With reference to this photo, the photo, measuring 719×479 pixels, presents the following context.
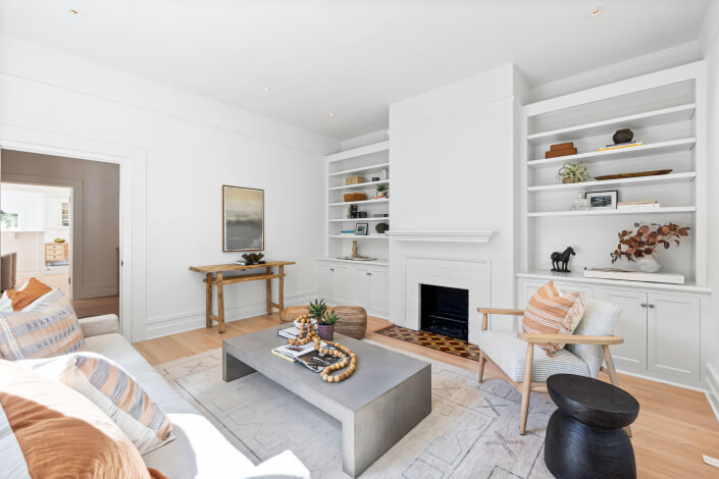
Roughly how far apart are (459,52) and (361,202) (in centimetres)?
243

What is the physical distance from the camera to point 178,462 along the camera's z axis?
110 cm

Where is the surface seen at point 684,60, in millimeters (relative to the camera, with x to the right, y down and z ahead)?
(2919, -1606, 2947)

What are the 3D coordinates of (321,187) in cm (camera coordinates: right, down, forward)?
(-64, -89, 560)

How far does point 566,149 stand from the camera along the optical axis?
3.29 meters

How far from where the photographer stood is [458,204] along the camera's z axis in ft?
12.2

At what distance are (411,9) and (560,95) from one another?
2083 millimetres

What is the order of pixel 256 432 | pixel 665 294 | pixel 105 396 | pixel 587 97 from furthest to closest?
pixel 587 97 → pixel 665 294 → pixel 256 432 → pixel 105 396

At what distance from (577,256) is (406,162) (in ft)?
7.13

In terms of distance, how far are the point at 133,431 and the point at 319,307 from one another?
4.80 ft

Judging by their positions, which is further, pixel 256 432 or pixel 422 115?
pixel 422 115

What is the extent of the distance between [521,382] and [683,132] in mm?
2785

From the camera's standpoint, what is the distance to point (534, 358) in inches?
80.6

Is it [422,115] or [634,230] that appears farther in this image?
[422,115]

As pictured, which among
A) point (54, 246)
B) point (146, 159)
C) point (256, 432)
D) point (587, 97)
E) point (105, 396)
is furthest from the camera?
point (54, 246)

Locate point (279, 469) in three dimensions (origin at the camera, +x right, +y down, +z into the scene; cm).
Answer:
(-23, 67, 95)

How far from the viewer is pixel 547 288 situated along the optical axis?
229cm

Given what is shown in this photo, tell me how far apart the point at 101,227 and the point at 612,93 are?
7.50 meters

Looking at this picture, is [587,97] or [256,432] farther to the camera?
[587,97]

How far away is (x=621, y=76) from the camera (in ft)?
10.6

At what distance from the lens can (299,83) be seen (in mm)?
3729

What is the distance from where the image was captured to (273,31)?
2793 millimetres

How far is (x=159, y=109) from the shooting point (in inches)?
147
